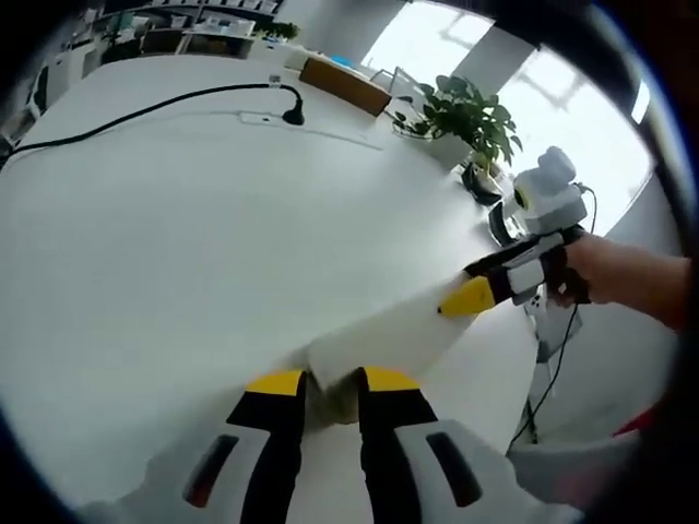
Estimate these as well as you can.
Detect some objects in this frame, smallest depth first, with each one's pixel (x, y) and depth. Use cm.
black power cable: [295, 117], 31.2 cm
brown cardboard box: [344, 83], 57.2 cm
green potted plant: [457, 124], 61.5 cm

